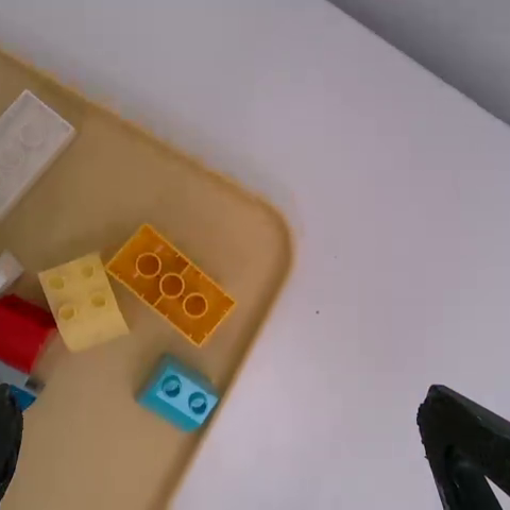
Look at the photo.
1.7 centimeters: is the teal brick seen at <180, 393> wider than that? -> yes
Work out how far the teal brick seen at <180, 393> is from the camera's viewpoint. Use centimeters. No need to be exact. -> 21 centimeters
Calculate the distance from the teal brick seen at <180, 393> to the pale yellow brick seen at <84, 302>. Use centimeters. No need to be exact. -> 7 centimeters
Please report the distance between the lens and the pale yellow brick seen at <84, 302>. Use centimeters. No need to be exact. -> 21 centimeters
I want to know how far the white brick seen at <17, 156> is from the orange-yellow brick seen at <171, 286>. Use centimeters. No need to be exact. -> 11 centimeters
